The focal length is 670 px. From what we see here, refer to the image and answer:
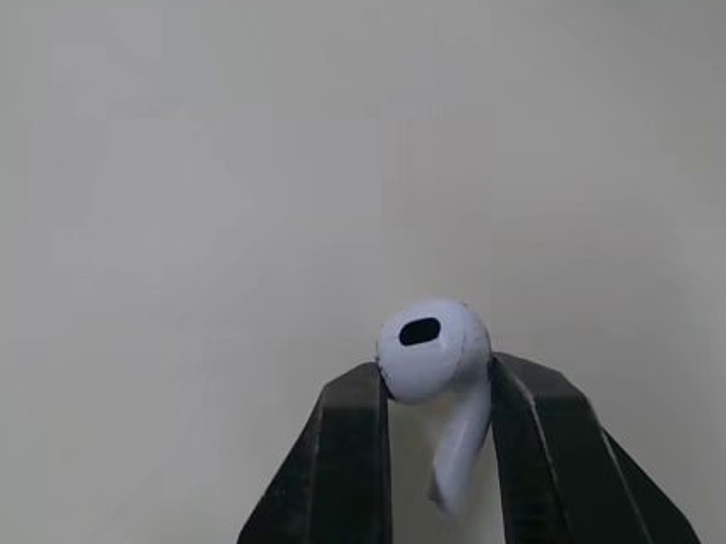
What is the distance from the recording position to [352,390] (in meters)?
0.08

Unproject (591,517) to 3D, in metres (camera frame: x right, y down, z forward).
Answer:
(0.022, 0.024, 0.062)

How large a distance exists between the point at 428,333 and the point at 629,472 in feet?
0.11

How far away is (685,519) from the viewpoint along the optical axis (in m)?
0.06

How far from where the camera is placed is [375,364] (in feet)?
0.30

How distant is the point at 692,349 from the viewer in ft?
0.34

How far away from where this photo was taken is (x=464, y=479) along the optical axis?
91 millimetres

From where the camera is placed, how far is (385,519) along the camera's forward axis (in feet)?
0.21

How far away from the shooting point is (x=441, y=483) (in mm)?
91

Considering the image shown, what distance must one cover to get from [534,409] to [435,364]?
0.061 feet

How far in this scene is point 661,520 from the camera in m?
0.06

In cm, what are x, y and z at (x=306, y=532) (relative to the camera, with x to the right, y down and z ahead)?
(-0.5, 2.5, 6.4)

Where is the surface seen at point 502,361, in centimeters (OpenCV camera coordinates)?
(1.9, 1.2, 9.1)

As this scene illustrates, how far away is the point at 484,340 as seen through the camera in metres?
0.09
